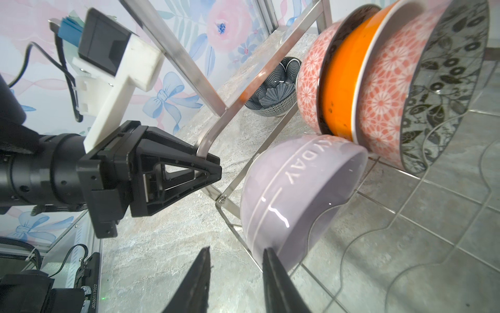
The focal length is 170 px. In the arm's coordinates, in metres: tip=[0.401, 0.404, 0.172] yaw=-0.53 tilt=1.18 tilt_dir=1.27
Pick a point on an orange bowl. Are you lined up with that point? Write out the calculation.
Orange bowl: pixel (344, 71)
Going straight down, the gripper lands at: (299, 278)
Gap right in the image ≈ 0.093 m
Gap up in the image ≈ 0.114 m
Image right, in the arm's axes = (cos(yaw), sin(yaw)) = (cos(-0.53), sin(-0.53)) = (0.863, -0.506)
Image up, in the arm's axes = (-sin(yaw), cos(yaw)) = (0.506, 0.863)
Move = gap right * image right + gap up * image up = 0.093 * (0.863, -0.506) + 0.114 * (0.506, 0.863) = (0.138, 0.051) m
Goal = tip + move = (0.401, 0.404) + (0.138, 0.051) = (0.539, 0.455) m
Distance to move = sqrt(0.138^2 + 0.051^2) = 0.147 m
Lined up (within 0.02 m)? 0.147 >= 0.02, so no
